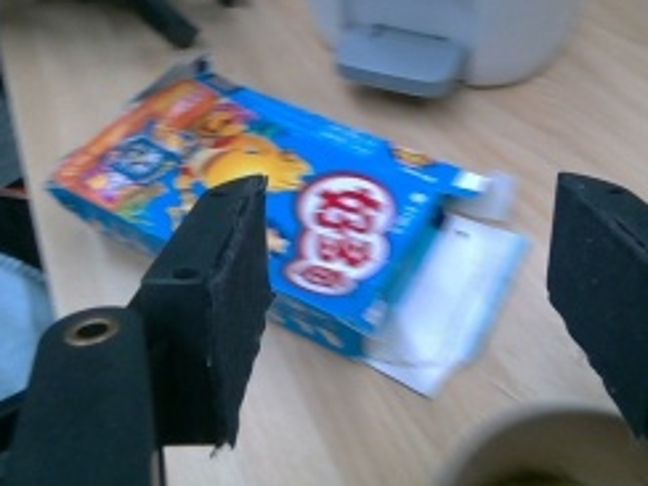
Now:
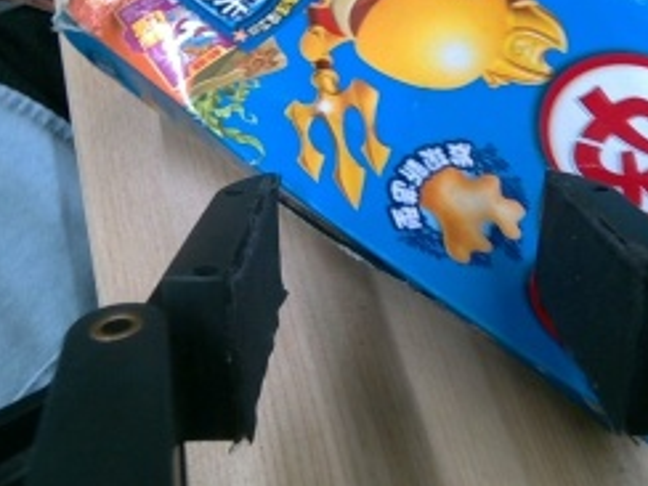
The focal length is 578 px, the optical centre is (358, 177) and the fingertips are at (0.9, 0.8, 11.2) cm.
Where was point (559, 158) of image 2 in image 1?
[305, 219]
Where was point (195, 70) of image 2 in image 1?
[121, 197]
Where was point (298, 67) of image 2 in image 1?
[173, 192]
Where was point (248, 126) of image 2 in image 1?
[148, 218]
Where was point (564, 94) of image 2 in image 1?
[308, 192]
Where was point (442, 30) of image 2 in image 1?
[247, 171]
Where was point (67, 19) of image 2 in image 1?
[51, 183]
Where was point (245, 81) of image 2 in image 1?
[147, 200]
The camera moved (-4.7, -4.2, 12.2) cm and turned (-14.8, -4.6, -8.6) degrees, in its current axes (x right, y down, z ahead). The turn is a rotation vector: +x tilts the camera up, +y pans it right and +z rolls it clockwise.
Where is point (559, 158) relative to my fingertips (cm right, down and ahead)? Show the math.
Same point in image 1: (305, 219)
Lens distortion: small
With the camera's turn undone = (305, 219) rotated by (14.8, 4.6, 8.6) degrees = (357, 64)
Parallax in x = 357 - 559 = -202 px
Pixels from centre = 357 - 358 = -1 px
Depth = (focal length * move right - pixels from centre * move ahead) / parallax = (578 * (-4.7) - (-1) * 12.2) / (-202) = (-2716.6 - (-12.2)) / (-202) = -2704.4 / (-202) = 13.4 cm
Right of the camera = (x - centre x) * depth / focal length = (559 - 358) * 13.4 / 578 = 4.7 cm
Down from the camera = (y - centre y) * depth / focal length = (158 - 177) * 13.4 / 578 = -0.4 cm
Offset = (right, down, depth) - fingertips = (4.7, -0.4, 13.4) - (0.9, 0.8, 11.2) = (3.8, -1.2, 2.2) cm
If I closed now, would that point be between the fingertips? no
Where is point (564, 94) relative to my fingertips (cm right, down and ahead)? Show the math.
Same point in image 1: (308, 192)
Lens distortion: small
With the camera's turn undone = (308, 192) rotated by (14.8, 4.6, 8.6) degrees = (364, 37)
Parallax in x = 364 - 564 = -200 px
Pixels from centre = 364 - 358 = 6 px
Depth = (focal length * move right - pixels from centre * move ahead) / parallax = (578 * (-4.7) - 6 * 12.2) / (-200) = (-2716.6 - 73.2) / (-200) = -2789.8 / (-200) = 13.9 cm
Right of the camera = (x - centre x) * depth / focal length = (564 - 358) * 13.9 / 578 = 5.0 cm
Down from the camera = (y - centre y) * depth / focal length = (94 - 177) * 13.9 / 578 = -2.0 cm
Offset = (right, down, depth) - fingertips = (5.0, -2.0, 13.9) - (0.9, 0.8, 11.2) = (4.1, -2.8, 2.7) cm
If I closed now, would that point be between the fingertips? no
